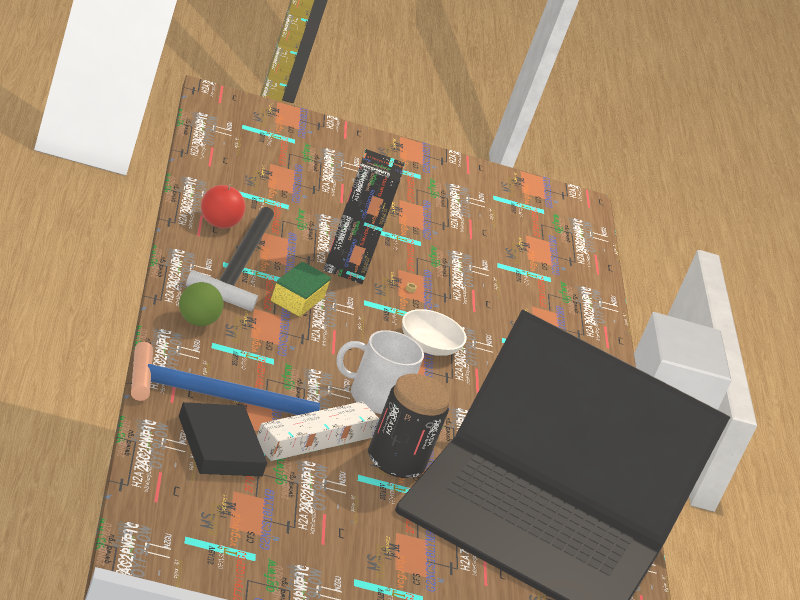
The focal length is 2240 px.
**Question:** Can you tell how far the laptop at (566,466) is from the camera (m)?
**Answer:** The camera is 3.31 m from the laptop at (566,466).

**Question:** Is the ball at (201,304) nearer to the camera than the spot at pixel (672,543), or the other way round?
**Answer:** The ball at (201,304) is closer to the camera.

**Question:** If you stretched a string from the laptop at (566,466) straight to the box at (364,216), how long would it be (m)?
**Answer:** 0.55 m or so.

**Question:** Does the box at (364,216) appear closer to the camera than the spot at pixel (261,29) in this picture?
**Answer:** yes

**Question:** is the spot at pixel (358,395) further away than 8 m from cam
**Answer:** no

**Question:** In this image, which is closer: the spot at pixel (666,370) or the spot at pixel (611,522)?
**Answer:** The spot at pixel (611,522), it seems.

